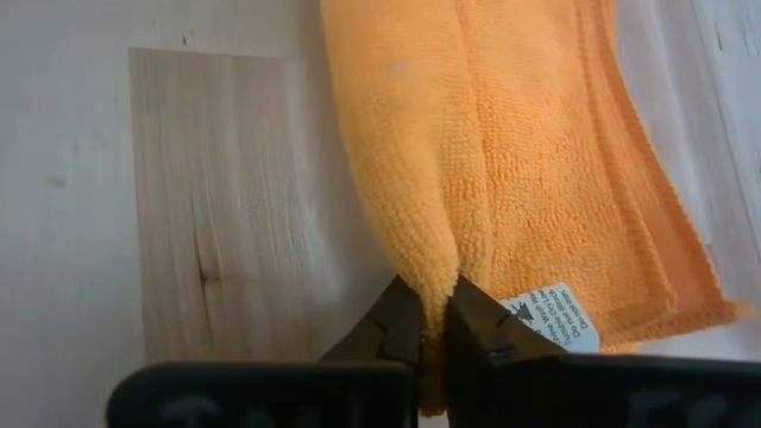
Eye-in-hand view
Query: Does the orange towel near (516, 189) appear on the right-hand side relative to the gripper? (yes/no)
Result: yes
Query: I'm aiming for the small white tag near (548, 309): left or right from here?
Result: right
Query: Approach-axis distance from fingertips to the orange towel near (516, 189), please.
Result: 26 mm
